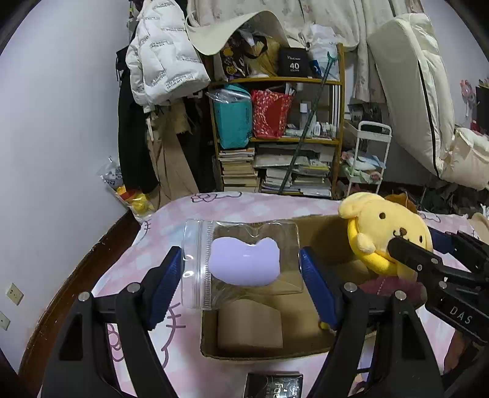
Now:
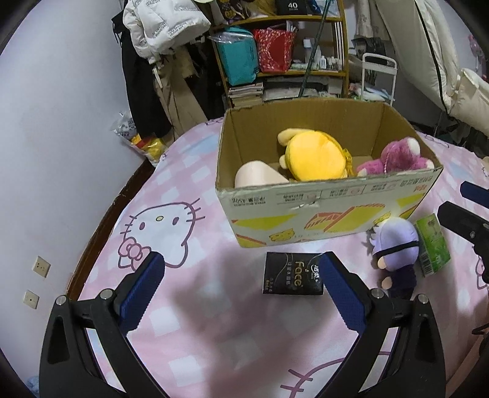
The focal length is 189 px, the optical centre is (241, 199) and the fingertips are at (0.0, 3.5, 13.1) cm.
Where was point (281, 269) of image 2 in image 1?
[261, 390]
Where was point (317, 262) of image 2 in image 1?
[296, 382]
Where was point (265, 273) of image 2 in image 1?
[245, 391]
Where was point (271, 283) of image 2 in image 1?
out of view
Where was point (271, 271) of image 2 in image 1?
[251, 390]
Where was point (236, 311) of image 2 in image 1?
out of view
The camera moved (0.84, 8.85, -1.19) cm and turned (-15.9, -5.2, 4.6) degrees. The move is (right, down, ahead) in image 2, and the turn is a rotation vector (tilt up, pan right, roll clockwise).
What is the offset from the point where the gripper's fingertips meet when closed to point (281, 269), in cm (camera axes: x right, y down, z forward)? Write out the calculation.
Match in image 1: (261, 390)
Lens distortion: too large to triangulate
Depth ≈ 18.2 cm
Right of the camera ≈ 4.1 cm
Down from the camera ≈ 7.2 cm
From the fingertips = (right, down, depth) - fingertips = (4.1, 7.2, 18.2) - (0.0, 3.5, 13.1) = (4.1, 3.7, 5.1) cm
Would closing now pinch that exact spot? no
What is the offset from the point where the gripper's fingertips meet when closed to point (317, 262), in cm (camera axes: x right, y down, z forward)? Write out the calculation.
Match in image 1: (296, 382)
Lens distortion: too large to triangulate
Depth ≈ 17.9 cm
Right of the camera ≈ 7.9 cm
Down from the camera ≈ 6.6 cm
From the fingertips = (right, down, depth) - fingertips = (7.9, 6.6, 17.9) - (0.0, 3.5, 13.1) = (7.9, 3.1, 4.8) cm
Would closing now pinch that exact spot? no
